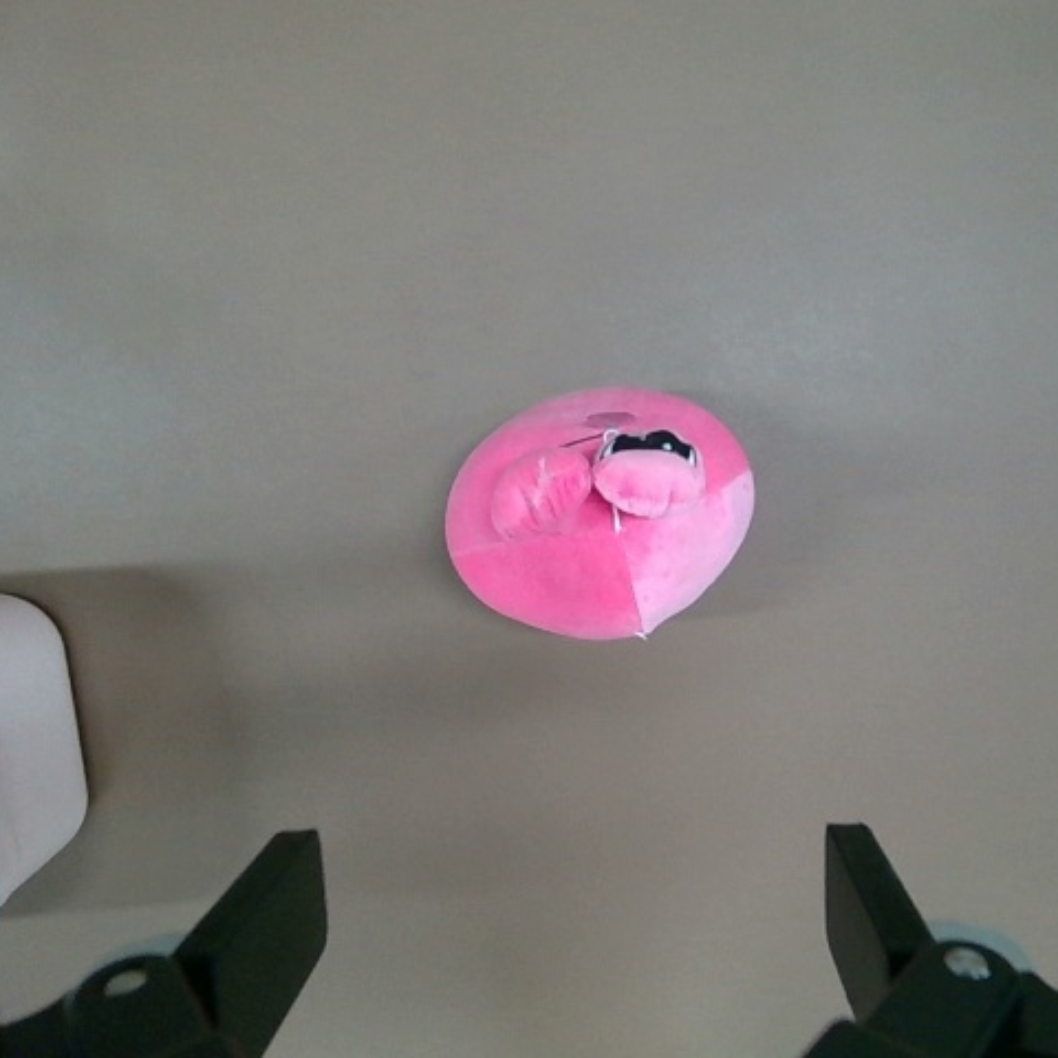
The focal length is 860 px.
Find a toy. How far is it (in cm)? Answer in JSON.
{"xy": [598, 508], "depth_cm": 43.7}
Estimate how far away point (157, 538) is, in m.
0.60
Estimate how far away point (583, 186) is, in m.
0.57
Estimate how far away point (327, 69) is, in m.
0.56
